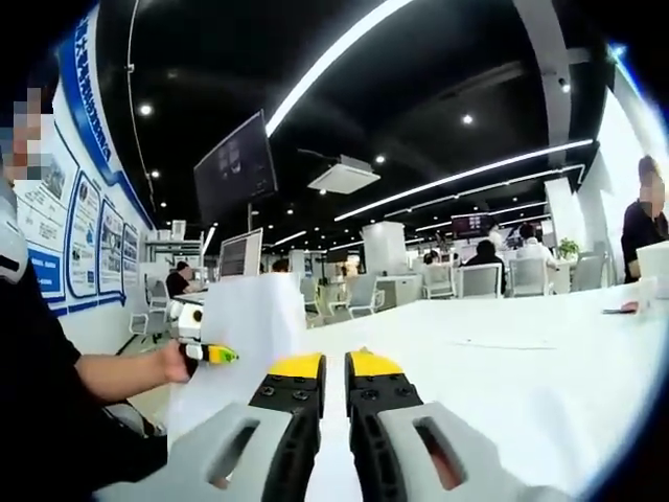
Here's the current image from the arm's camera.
**What's the camera depth reading for the surface at (483, 351) in centimetres?**
About 35 cm

**How far off is the surface at (412, 363) from whoever took this picture in centimetres?**
About 39 cm

**Quick one: the surface at (275, 71) nearer the lens than the surface at (410, 175)?**
Yes

**How far off is the surface at (512, 185) from whoever took this picture in centimetres?**
About 405 cm

**How far into the scene is the surface at (363, 145), counting from the camera in centimetres?**
About 312 cm

**From the camera, how far is the surface at (482, 113) in centimetres?**
About 211 cm

